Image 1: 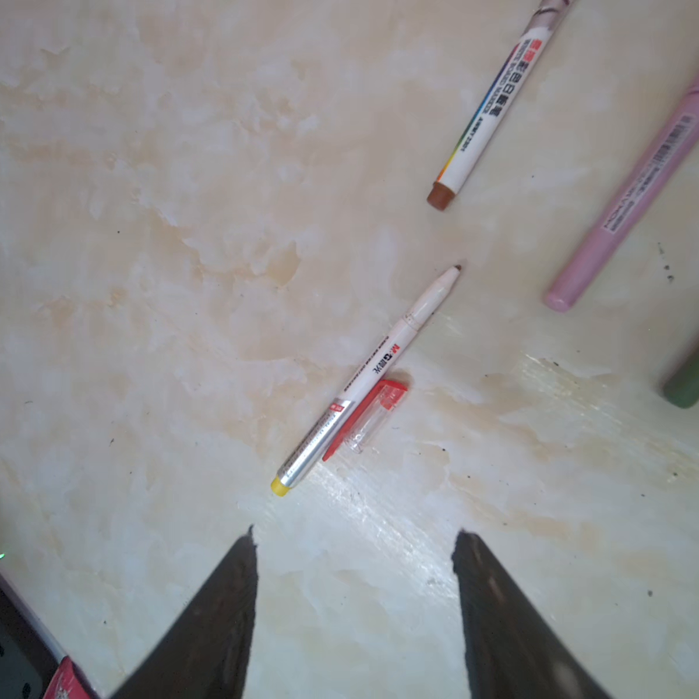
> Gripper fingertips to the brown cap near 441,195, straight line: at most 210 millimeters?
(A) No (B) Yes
B
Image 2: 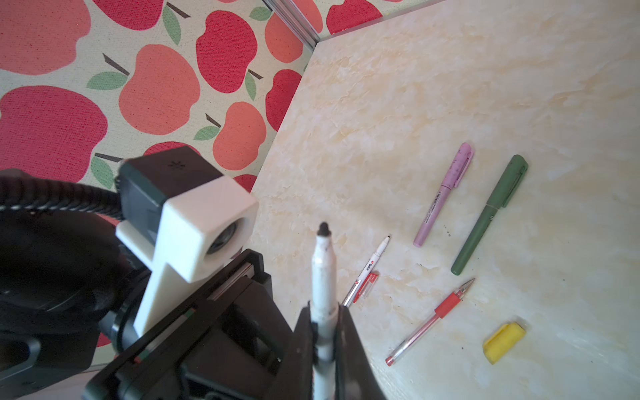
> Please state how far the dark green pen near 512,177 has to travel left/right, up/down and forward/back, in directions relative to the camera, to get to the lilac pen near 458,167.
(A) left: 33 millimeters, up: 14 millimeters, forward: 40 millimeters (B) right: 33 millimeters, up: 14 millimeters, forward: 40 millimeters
A
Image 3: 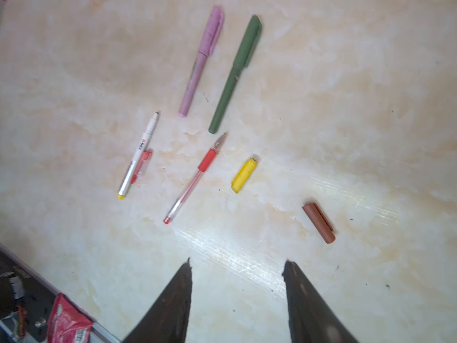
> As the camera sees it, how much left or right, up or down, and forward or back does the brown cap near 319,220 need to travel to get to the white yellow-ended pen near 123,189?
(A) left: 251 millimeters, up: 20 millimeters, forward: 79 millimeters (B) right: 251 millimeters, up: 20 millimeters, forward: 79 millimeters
A
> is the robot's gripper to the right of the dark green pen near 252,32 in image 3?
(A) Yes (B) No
B
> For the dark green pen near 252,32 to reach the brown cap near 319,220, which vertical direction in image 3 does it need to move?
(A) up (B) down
B
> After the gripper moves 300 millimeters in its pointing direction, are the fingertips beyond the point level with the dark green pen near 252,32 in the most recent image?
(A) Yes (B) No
A
